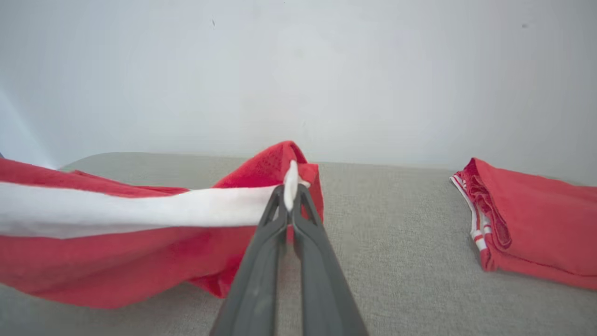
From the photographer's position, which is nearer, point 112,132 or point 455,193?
point 455,193

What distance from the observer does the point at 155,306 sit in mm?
195

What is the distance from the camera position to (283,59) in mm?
475

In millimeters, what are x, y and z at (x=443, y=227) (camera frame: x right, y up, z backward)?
(159, -44, -247)

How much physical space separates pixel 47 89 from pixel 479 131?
1.249 meters

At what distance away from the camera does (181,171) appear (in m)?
0.408

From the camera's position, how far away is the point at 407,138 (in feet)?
1.611

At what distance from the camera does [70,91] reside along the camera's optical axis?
685 mm

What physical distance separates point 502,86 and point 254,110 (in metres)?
0.502

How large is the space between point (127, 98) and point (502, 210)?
2.792 ft

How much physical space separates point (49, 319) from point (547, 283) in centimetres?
44.1

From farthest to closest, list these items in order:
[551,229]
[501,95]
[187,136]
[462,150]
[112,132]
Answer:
[112,132]
[187,136]
[462,150]
[501,95]
[551,229]

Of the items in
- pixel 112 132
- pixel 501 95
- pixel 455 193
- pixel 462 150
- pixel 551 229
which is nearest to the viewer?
pixel 551 229

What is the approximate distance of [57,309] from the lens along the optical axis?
19.9 cm

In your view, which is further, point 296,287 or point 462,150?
point 462,150

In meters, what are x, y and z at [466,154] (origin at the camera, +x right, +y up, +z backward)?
(0.355, 0.068, -0.473)

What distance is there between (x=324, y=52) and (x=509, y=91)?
13.72 inches

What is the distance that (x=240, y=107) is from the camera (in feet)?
1.824

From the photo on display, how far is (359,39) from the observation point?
421 mm

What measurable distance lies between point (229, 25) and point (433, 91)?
432 mm

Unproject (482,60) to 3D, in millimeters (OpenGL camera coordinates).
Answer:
(323, 222, -386)

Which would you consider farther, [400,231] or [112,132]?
[112,132]

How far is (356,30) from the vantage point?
1.359ft
